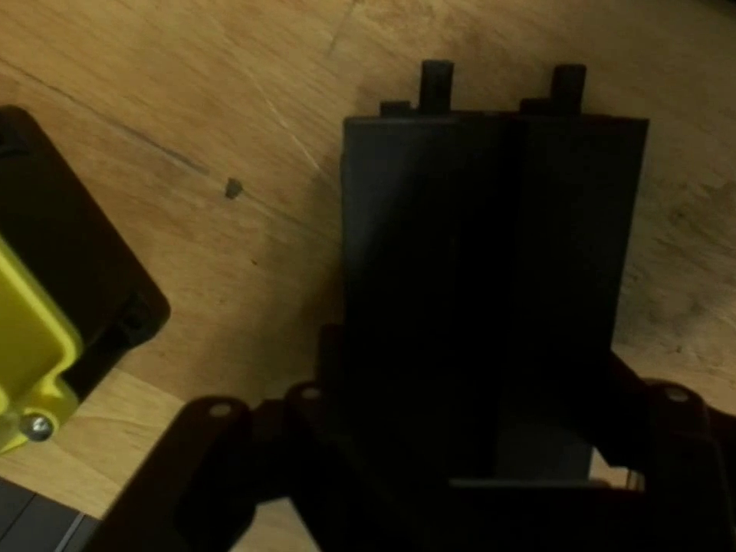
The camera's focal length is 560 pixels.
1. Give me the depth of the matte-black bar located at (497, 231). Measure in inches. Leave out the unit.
5.3
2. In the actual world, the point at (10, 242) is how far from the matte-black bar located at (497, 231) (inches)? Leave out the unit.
4.5
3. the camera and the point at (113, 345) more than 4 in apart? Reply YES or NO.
YES
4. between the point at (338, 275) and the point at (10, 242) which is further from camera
point at (338, 275)
